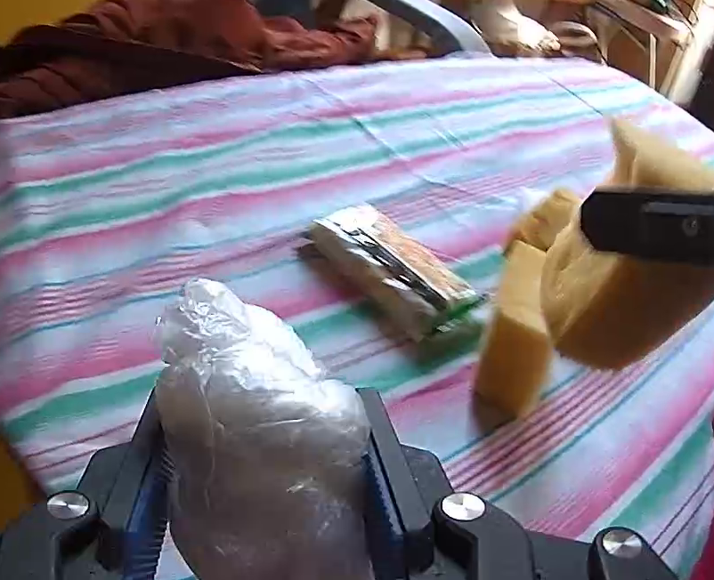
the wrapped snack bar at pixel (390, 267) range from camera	0.30 m.
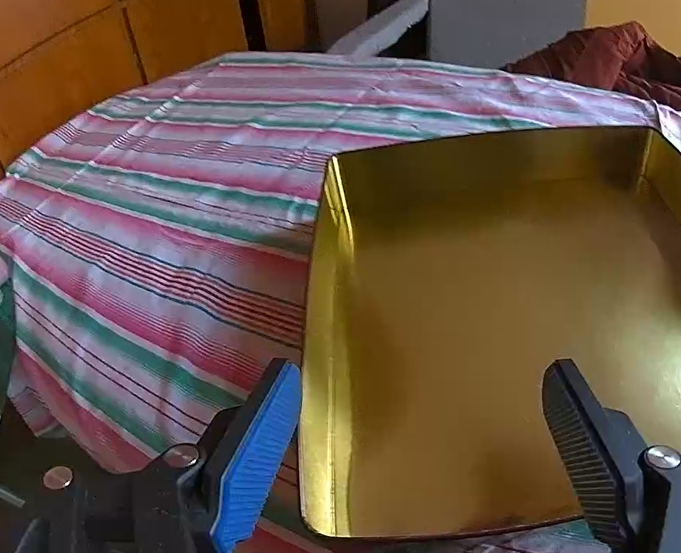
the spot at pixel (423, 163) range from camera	0.33 m.
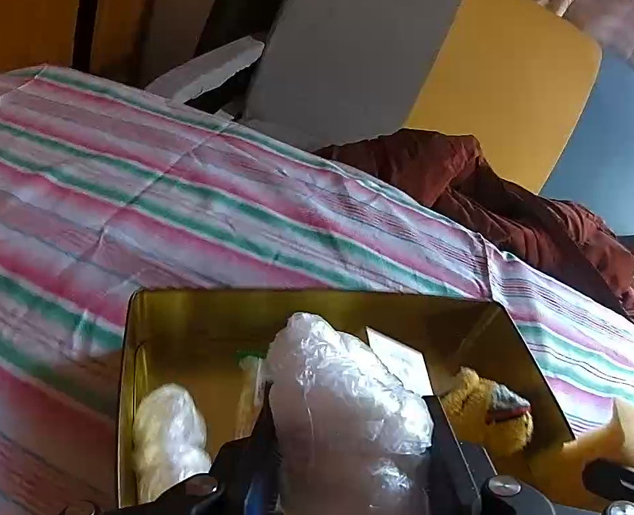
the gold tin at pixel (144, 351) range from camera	0.24 m.
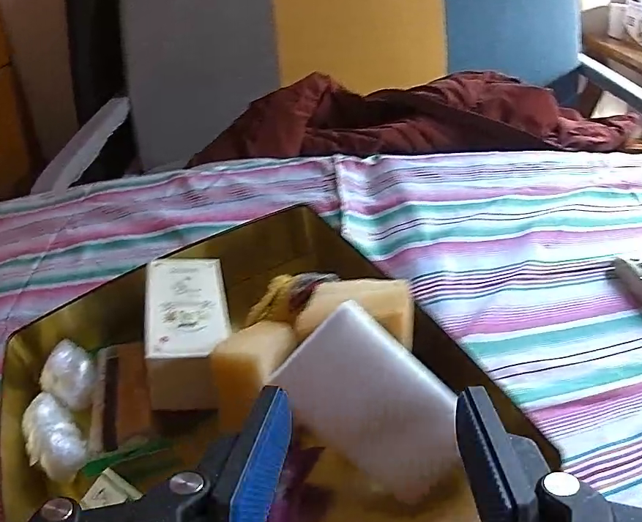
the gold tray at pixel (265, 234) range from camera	0.35 m.
